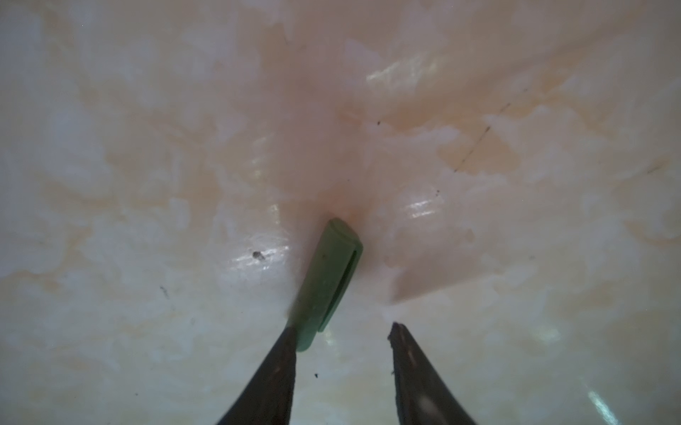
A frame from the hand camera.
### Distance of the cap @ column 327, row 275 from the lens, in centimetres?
about 9.2 cm

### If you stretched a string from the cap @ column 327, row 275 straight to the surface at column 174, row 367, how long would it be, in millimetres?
about 100 mm

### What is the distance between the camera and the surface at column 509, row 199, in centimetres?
about 8.8 cm

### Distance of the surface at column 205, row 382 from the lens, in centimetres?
about 12.6 cm

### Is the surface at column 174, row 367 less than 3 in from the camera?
no

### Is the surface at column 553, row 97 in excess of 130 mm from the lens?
no

